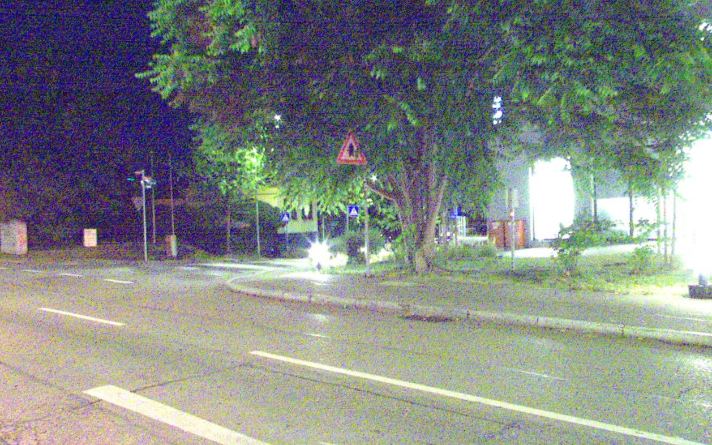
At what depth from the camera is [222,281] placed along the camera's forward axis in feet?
53.0

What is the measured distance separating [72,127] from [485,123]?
27.7m

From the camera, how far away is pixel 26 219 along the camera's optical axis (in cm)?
2984

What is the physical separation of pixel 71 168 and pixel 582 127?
27105 millimetres

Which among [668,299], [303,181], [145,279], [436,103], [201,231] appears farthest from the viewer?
[201,231]

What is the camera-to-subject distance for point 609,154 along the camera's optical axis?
1058cm

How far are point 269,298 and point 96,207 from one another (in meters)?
23.3

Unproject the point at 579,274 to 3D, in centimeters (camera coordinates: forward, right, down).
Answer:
(1124, 452, 102)

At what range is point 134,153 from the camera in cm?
3270

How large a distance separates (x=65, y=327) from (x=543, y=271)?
9860mm

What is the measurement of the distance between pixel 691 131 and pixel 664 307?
5385 mm

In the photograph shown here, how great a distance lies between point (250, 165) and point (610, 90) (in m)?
27.3

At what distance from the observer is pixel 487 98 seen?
33.6 feet

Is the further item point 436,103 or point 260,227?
point 260,227

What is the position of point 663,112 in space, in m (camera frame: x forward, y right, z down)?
(10.96, 6.08, -2.10)

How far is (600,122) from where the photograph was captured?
38.7 ft

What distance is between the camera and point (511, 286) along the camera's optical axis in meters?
10.3

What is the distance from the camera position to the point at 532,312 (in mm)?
7963

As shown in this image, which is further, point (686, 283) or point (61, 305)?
point (61, 305)

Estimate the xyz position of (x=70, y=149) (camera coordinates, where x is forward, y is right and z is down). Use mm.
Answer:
(34185, -16913, -4228)

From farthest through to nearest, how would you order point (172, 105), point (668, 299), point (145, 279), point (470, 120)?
point (145, 279), point (172, 105), point (470, 120), point (668, 299)

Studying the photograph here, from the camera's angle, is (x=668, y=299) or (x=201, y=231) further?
(x=201, y=231)

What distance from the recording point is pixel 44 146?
104 feet
